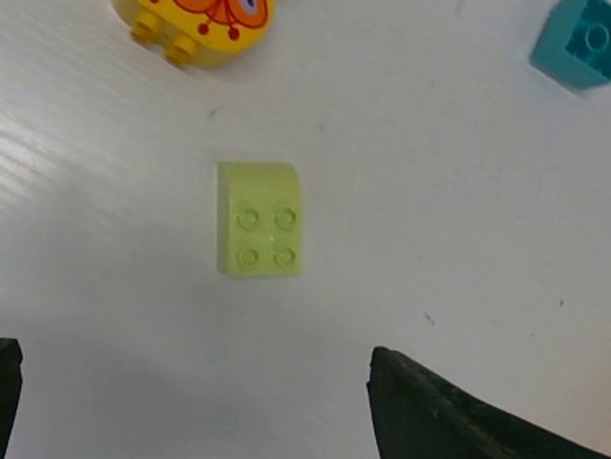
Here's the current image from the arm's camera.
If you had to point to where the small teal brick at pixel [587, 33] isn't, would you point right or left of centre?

Left.

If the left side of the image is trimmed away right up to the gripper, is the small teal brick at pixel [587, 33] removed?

No.

